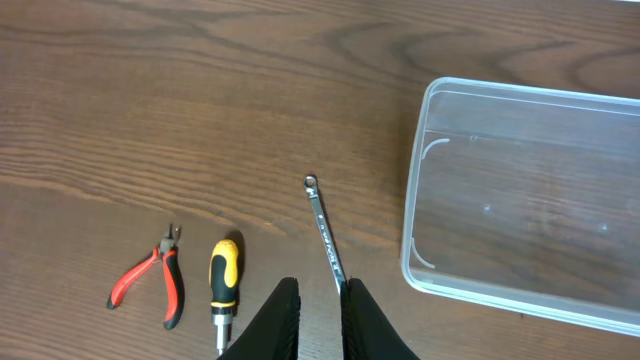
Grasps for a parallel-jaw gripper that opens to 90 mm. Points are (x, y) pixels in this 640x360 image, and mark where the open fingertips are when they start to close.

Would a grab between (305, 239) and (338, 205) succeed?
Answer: Yes

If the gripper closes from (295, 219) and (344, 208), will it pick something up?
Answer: Yes

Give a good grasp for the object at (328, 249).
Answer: [[306, 220], [334, 212]]

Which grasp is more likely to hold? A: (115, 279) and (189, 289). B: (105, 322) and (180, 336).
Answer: A

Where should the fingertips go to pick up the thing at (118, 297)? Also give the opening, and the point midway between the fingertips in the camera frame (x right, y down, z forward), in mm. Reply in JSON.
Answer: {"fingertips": [[117, 274], [189, 290]], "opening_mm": 89, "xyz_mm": [-190, 114, 362]}

